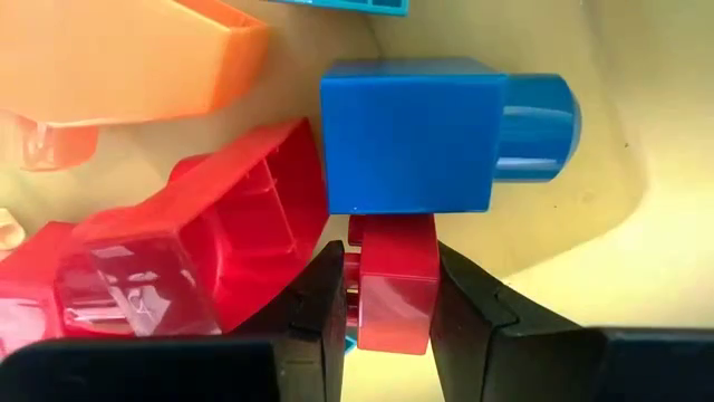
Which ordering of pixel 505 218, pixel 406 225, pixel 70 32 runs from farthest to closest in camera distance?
pixel 505 218 → pixel 406 225 → pixel 70 32

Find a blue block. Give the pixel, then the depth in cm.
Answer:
[418,133], 7.5 cm

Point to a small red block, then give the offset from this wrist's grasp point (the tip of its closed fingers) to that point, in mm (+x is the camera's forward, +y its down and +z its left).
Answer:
[389, 278], offset (-26, 0, 3)

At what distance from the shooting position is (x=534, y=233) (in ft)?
0.409

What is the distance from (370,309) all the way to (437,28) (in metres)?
0.075

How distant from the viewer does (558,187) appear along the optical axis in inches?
4.55

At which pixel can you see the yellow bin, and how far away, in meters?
(558, 241), 0.125 meters

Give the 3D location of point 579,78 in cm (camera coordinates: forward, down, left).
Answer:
(10.0, -3.3, -6.2)

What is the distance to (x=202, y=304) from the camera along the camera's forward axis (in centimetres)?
7.2

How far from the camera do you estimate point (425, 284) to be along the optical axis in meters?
0.084

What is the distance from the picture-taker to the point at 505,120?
7.6 centimetres

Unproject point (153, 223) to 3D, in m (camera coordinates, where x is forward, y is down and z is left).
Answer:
(0.068, 0.005, 0.038)

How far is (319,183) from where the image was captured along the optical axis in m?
0.112

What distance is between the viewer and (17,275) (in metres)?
0.101

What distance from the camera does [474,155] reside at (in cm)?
7.7

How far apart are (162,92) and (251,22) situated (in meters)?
0.032

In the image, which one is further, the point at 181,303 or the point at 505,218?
the point at 505,218

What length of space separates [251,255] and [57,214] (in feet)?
0.303

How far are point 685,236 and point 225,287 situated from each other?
0.471 ft

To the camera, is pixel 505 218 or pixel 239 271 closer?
pixel 239 271
